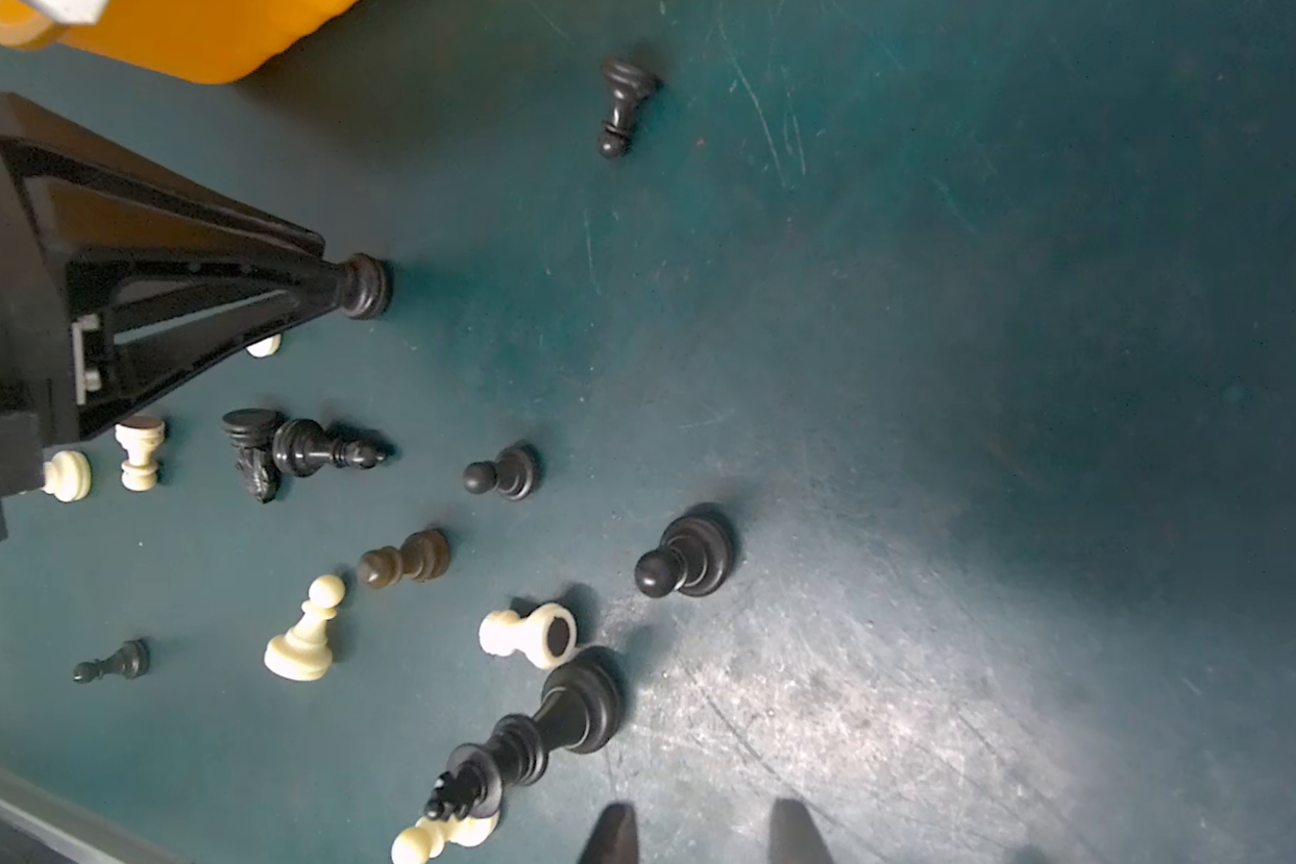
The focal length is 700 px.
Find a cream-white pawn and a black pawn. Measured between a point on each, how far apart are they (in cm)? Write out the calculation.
Cream-white pawn: pixel (296, 650), depth ≈ 25.0 cm
Black pawn: pixel (685, 568), depth ≈ 18.1 cm
Gap across the image ≈ 14.4 cm
Depth gap = 25.0 − 18.1 = 6.9 cm
Straight-line distance = √(gap across the image² + depth gap²) = √(14.4² + 6.9²) = 16.0 cm
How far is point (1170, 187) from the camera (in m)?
0.153
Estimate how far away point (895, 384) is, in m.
0.178
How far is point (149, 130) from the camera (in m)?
0.299
